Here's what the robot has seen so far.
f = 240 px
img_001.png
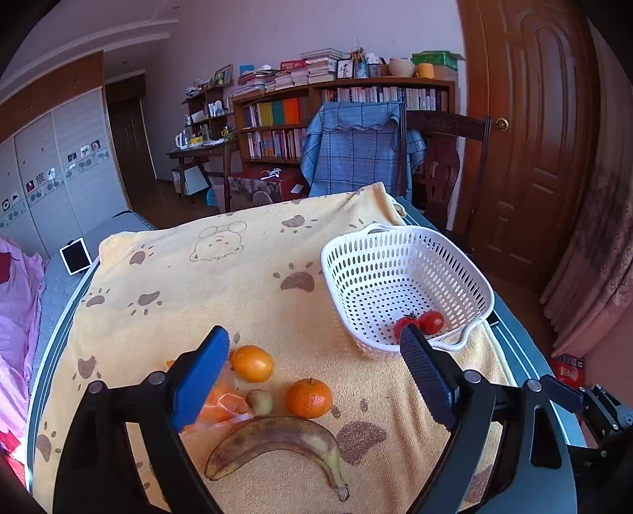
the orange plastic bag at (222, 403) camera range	16.8 centimeters.
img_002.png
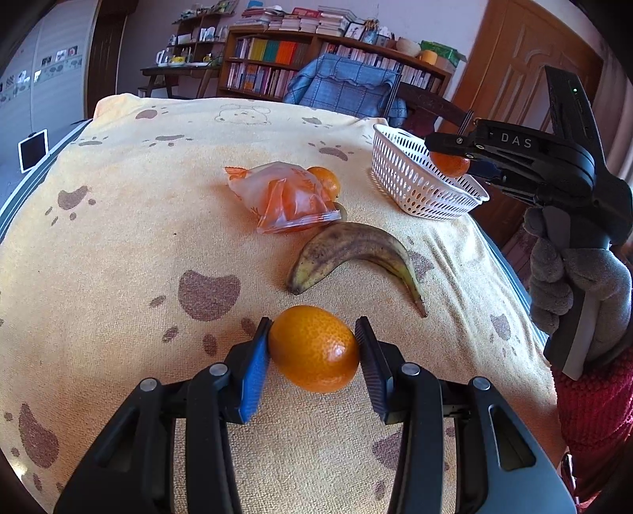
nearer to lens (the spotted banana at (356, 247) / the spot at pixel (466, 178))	The spotted banana at (356, 247).
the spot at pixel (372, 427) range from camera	11.3 centimeters.
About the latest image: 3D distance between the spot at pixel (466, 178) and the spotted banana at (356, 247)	27.3 centimeters.
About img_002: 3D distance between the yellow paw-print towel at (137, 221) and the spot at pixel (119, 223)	1.9 centimeters.
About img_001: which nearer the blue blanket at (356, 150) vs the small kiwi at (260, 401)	The small kiwi.
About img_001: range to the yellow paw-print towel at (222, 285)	33.2 centimeters.
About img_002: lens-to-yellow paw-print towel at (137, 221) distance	16.3 centimeters.
